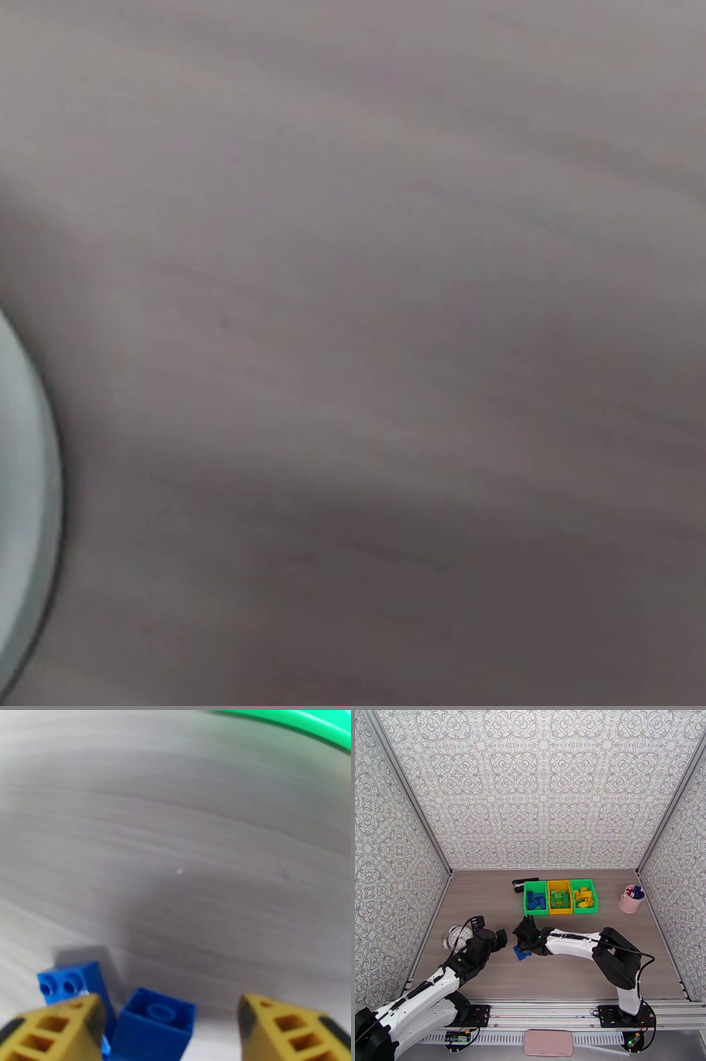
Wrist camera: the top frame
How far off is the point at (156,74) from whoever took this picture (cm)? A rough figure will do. 25 cm
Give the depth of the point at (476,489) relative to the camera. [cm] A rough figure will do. 21 cm
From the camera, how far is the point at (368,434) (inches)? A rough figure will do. 8 in
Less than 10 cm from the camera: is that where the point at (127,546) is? no
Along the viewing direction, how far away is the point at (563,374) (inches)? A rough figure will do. 9 in
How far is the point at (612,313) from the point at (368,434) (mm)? 57 mm
